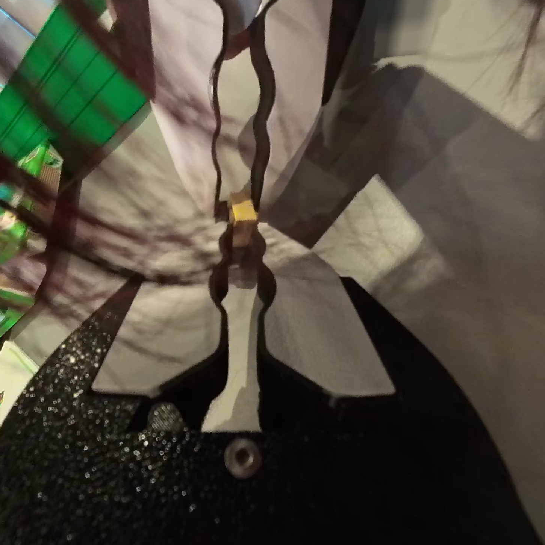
Tell me how far into the scene the surface at column 508, row 105 sits, measured from the camera.
Looks like 4.9 inches.
Give me the depth of the surface at column 485, row 86.
5.2 inches or so.
how far away is the surface at column 313, row 256 from the camera in this shot
The surface at column 313, row 256 sits about 4.2 inches away.
what is distance of the surface at column 266, row 237 to the camera
The surface at column 266, row 237 sits about 4.6 inches away.
From this vantage point, how far off is the surface at column 454, row 277?
The surface at column 454, row 277 sits about 4.5 inches away.
How far is the surface at column 117, row 103 located from the surface at column 508, row 105?
~15.5 inches
Distance from camera to the surface at column 117, row 103: does it exceed 30 inches? True or false?
false
